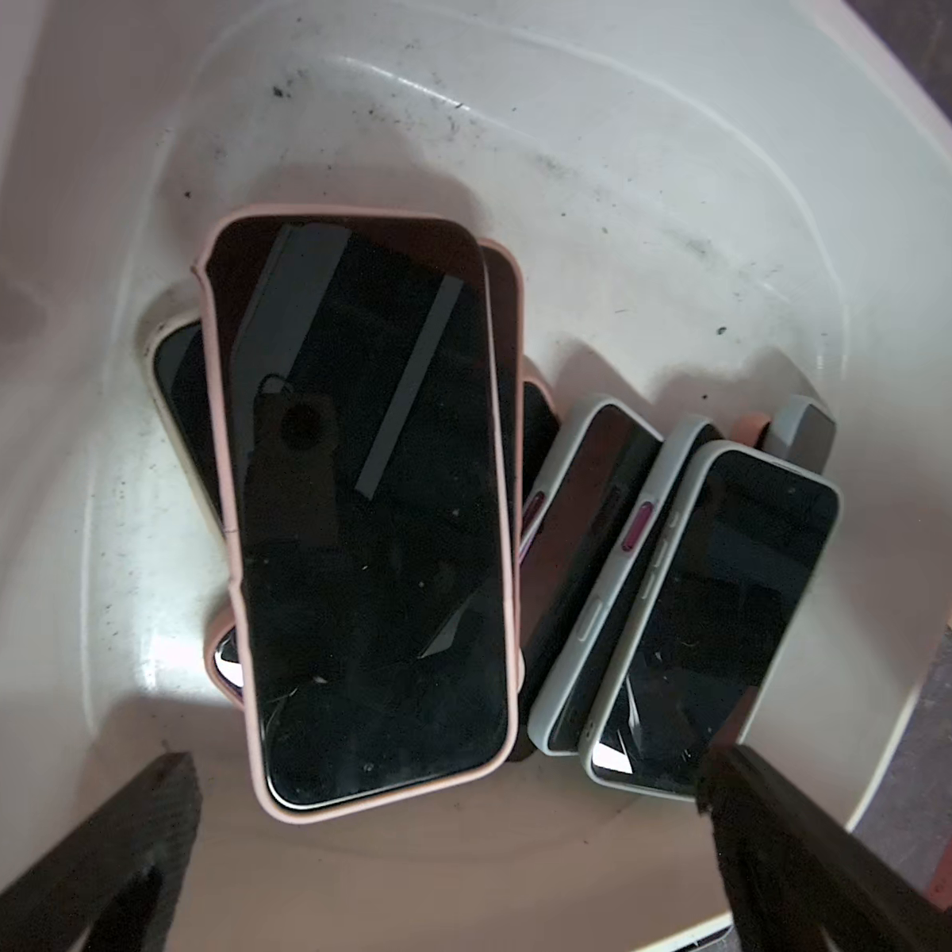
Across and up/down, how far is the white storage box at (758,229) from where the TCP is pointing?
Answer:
Right: 13.1 centimeters, up: 7.1 centimeters
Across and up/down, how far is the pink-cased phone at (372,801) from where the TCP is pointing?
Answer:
Left: 2.3 centimeters, down: 5.5 centimeters
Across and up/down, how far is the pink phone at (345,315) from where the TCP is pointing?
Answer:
Left: 2.8 centimeters, up: 6.0 centimeters
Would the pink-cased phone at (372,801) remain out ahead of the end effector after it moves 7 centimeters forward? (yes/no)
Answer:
No
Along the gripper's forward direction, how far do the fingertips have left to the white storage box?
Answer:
18.7 centimeters
